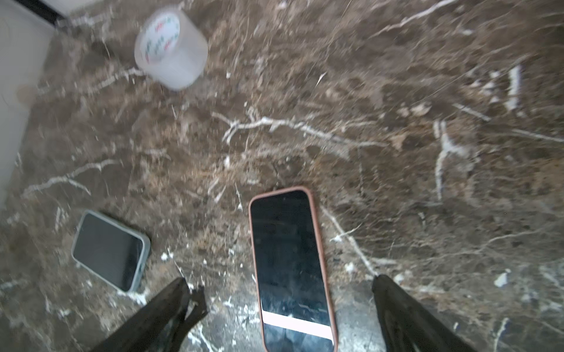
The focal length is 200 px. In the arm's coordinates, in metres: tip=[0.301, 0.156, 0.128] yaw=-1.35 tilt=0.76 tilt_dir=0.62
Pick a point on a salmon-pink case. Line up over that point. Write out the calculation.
Salmon-pink case: at (293, 267)
Going straight down, the gripper lands at: (318, 253)
Offset right in the image ≈ -0.028 m
Offset up in the image ≈ -0.013 m
Image right, in the arm's axes = (cos(yaw), sin(yaw)) = (cos(-1.35), sin(-1.35)) = (0.219, -0.976)
Image up, in the arm's axes = (-sin(yaw), cos(yaw)) = (0.976, 0.219)
Move = offset right · image right + offset up · image up = -0.028 · (0.219, -0.976) + (-0.013) · (0.976, 0.219) = (-0.019, 0.024) m
New position = tip + move = (0.301, 0.156) + (-0.019, 0.024) = (0.282, 0.180) m
Distance to move = √((-0.019)² + 0.024²) = 0.031 m
Lined up before moving (within 0.02 m)? 0.031 ≥ 0.02, so no
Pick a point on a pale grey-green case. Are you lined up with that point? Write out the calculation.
Pale grey-green case: at (110, 250)
Going straight down, the gripper lands at: (318, 253)
Offset right in the image ≈ -0.306 m
Offset up in the image ≈ -0.007 m
Image right, in the arm's axes = (cos(yaw), sin(yaw)) = (cos(-1.35), sin(-1.35)) = (0.219, -0.976)
Image up, in the arm's axes = (-sin(yaw), cos(yaw)) = (0.976, 0.219)
Move = offset right · image right + offset up · image up = -0.306 · (0.219, -0.976) + (-0.007) · (0.976, 0.219) = (-0.074, 0.297) m
New position = tip + move = (0.301, 0.156) + (-0.074, 0.297) = (0.227, 0.453) m
Distance to move = √((-0.074)² + 0.297²) = 0.306 m
Lined up (within 0.02 m)? 0.306 ≥ 0.02, so no
